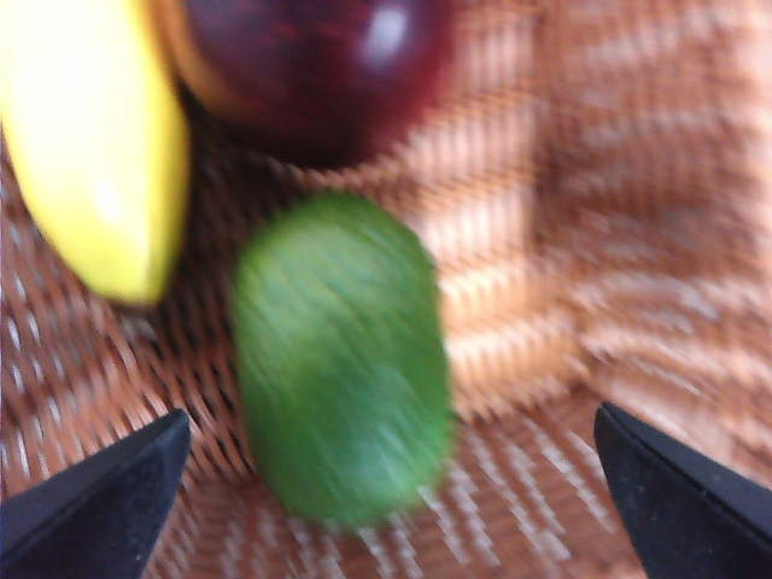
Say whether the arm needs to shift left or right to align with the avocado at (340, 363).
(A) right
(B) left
(B)

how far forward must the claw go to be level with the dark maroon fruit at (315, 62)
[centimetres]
0.9 cm

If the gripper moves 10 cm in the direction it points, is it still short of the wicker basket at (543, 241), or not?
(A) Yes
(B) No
(B)

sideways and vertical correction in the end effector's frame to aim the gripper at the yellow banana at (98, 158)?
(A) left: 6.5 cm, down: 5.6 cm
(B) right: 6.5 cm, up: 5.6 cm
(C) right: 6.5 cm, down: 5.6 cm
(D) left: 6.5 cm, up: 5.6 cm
(D)

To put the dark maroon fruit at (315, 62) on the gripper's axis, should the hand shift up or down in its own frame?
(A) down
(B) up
(B)

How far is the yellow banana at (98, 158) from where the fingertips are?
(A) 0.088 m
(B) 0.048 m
(A)

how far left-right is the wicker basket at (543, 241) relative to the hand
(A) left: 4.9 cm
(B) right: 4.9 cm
(B)

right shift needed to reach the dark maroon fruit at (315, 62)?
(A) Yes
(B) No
(B)

